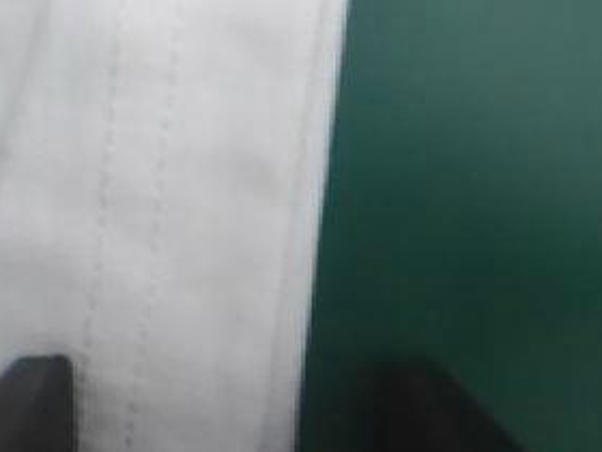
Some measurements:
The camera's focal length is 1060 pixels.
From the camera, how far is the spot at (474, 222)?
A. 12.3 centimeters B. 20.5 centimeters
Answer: A
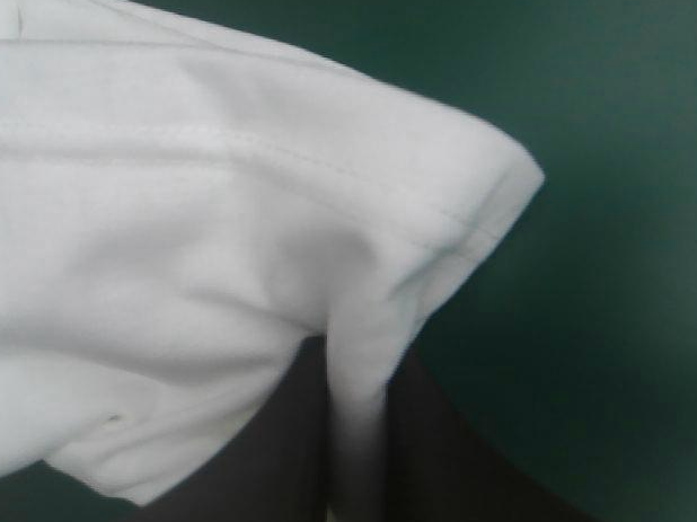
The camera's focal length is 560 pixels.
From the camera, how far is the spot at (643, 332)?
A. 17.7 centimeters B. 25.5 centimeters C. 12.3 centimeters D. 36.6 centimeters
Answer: C
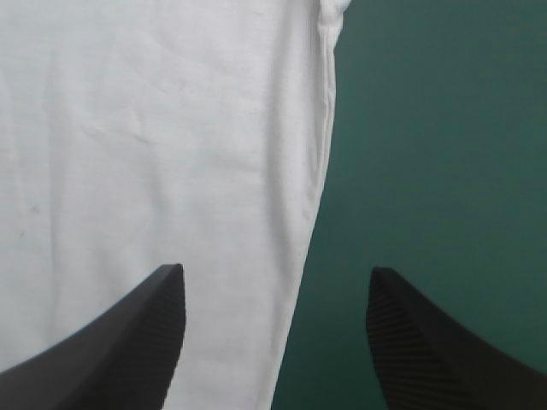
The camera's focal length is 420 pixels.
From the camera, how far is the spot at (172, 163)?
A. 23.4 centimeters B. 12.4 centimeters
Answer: A
